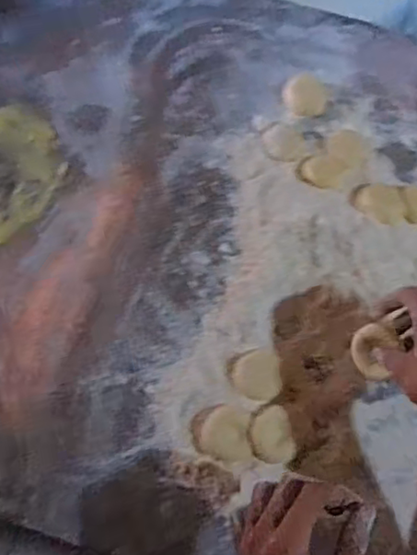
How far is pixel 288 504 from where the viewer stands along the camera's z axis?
0.425 m

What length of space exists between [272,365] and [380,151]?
0.893 feet

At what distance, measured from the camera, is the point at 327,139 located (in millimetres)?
668

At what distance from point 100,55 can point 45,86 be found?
0.070 m

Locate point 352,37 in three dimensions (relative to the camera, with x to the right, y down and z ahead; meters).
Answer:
(0.169, -0.282, 0.709)

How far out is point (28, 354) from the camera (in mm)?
603

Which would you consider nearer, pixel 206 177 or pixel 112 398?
pixel 112 398

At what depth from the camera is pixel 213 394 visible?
0.575 meters

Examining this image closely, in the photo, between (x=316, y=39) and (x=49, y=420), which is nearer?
(x=49, y=420)

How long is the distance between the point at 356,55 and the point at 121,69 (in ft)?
0.879

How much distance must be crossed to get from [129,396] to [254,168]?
10.39 inches

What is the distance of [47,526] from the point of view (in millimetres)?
544

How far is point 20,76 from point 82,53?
0.072 m

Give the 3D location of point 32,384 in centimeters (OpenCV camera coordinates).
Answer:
(-15.6, 9.7, 59.2)

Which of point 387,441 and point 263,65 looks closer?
point 387,441

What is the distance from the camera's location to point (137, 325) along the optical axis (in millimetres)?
611

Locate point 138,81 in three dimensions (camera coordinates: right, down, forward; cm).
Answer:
(-7.5, -21.9, 70.7)

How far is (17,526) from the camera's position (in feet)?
1.769

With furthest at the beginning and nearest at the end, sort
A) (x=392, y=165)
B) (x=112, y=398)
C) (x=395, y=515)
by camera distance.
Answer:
(x=392, y=165) → (x=112, y=398) → (x=395, y=515)

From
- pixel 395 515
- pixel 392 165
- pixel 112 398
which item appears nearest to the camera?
pixel 395 515

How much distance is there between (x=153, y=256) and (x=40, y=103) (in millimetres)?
217

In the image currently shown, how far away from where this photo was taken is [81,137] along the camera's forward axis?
68.5 cm

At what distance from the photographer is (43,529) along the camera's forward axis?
54.2 centimetres
